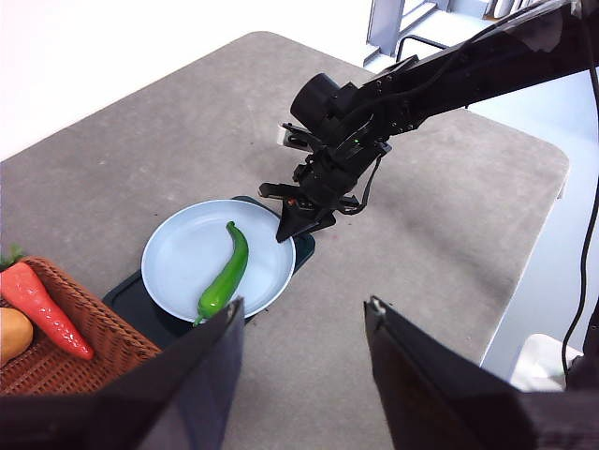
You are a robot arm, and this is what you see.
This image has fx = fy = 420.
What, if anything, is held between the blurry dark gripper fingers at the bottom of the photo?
The gripper fingers are open and hold nothing.
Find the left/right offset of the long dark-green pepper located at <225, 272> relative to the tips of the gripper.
Measured left/right from the fingertips, the long dark-green pepper located at <225, 272> sits 108 mm to the left.
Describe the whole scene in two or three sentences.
A grey table holds a pale blue plate with a green pepper-like item on it, resting on a dark tray or mat. A brown basket with a red, carrot-like item and a rounded tan item sits at the left. A black robot arm reaches in from the upper right, and dark gripper fingers appear at the bottom.
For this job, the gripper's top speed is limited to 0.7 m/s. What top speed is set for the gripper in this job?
0.7 m/s
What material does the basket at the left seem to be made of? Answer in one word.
Wicker
